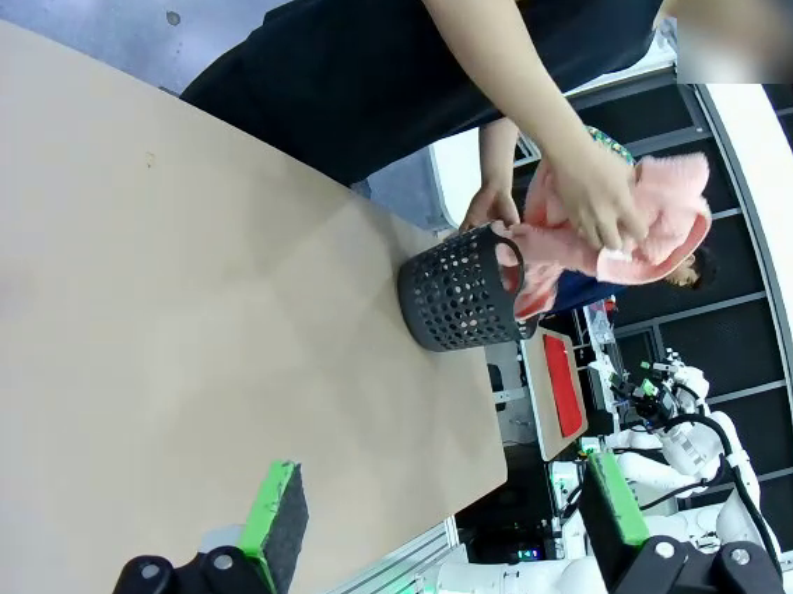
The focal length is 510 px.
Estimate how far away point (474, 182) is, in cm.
157.4
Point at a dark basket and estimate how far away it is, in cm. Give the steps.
Location: (455, 299)
Edges: (451, 239), (476, 345)
Span in the image = √((476 - 451)² + (345 - 239)²) = 109 px
True span ≈ 19.7 cm
Depth = focal length × true span / span in the image = 510 × 19.7 / 109 = 92.2 cm
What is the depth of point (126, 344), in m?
0.40
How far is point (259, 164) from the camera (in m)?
0.63
